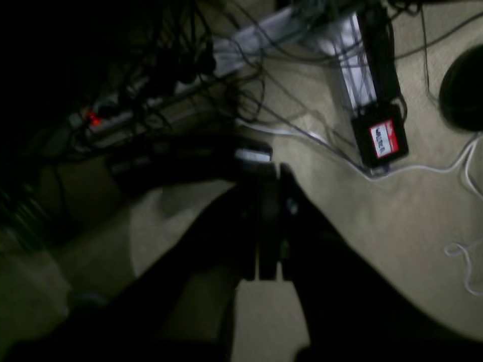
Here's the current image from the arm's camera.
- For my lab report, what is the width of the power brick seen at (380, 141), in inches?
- About 3.8 inches
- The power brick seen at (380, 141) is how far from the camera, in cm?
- About 57.8 centimetres
